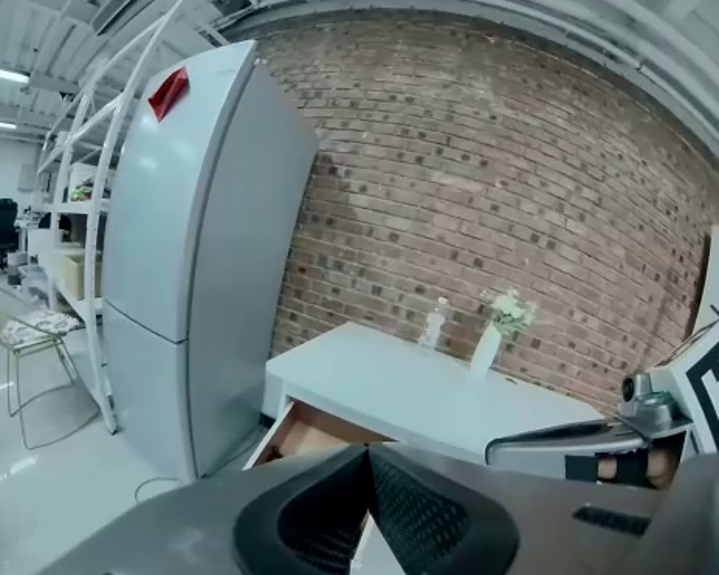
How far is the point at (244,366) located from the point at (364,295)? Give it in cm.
60.0
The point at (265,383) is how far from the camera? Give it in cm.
108.5
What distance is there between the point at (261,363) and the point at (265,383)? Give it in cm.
15.1
